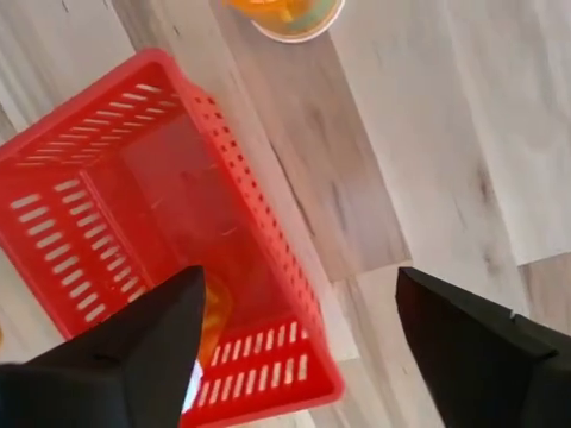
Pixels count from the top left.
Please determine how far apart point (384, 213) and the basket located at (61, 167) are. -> About 163 millimeters
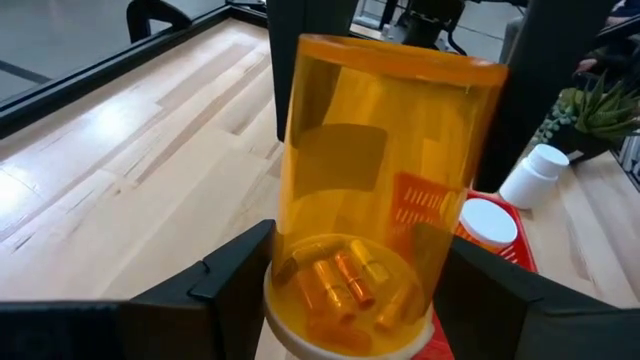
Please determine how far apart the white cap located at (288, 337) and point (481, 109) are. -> About 65 millimeters
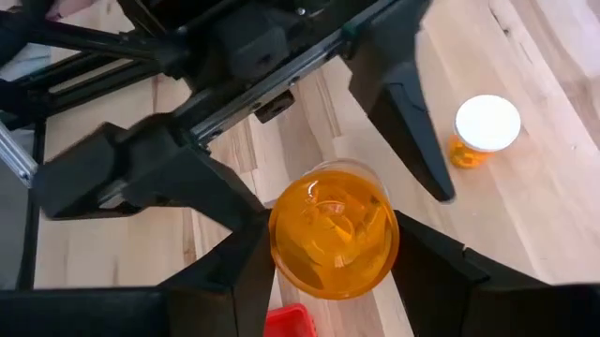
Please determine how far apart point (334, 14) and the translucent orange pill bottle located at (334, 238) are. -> About 93 millimeters
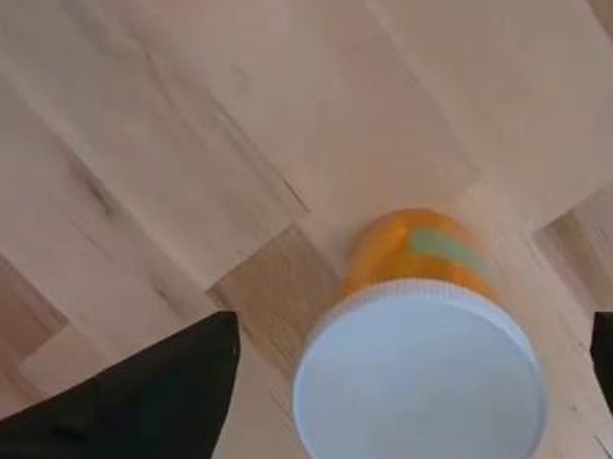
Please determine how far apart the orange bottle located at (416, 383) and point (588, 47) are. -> About 97 millimeters
